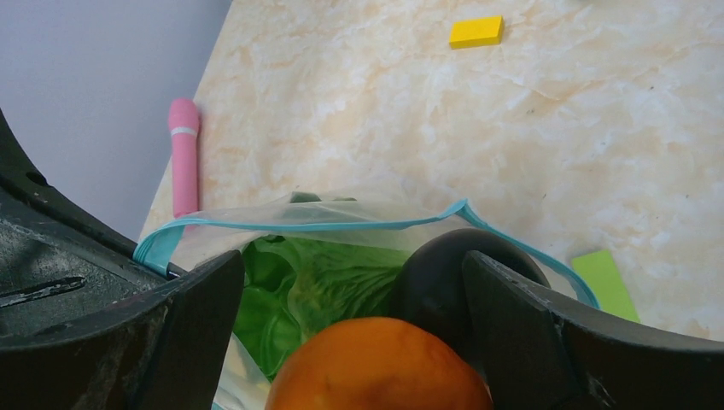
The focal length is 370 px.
Prompt: Would the green block @ 594,265 take up more of the picture if it were relocated to the orange @ 373,365's position?
Response: yes

Prompt: Turned a quarter turn counterclockwise, would the green block @ 594,265 sit above the orange @ 373,365 in the picture?
Response: yes

Prompt: In a left-right mirrored copy of the photo, which side of the green block @ 594,265 is the dark eggplant @ 429,299 on, right or left?
Response: right

